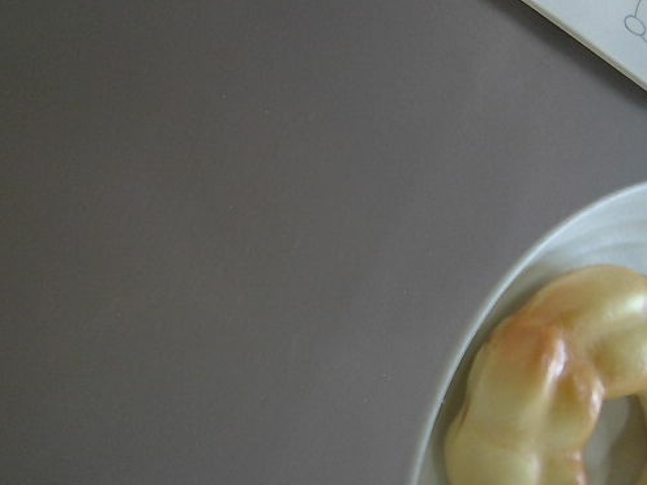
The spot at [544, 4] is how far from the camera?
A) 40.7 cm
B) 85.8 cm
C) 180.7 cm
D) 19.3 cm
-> A
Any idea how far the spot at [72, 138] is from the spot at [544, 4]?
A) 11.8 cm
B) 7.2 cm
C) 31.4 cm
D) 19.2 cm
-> C
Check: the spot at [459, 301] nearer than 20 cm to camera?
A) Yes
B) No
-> B
